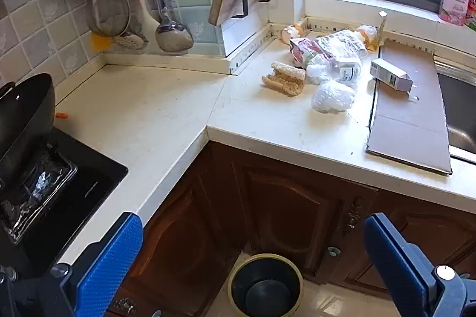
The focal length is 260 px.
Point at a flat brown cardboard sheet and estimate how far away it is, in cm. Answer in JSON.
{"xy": [409, 125], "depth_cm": 43.8}
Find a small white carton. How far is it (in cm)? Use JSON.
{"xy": [390, 74], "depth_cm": 51.6}
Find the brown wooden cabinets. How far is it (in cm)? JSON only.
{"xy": [285, 202], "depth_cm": 58.3}
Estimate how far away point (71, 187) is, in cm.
41.8
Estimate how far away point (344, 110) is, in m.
0.50
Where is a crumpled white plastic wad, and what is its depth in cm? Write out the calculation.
Position in the image: (332, 95)
Edges: (314, 92), (353, 103)
Size in pixels = sqrt((353 - 314)^2 + (103 - 92)^2) = 41 px
Real size ≈ 7.8 cm
Distance from the camera = focal length * real size / size in pixels = 260 * 7.8 / 41 = 49.5 cm
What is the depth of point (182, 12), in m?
0.57
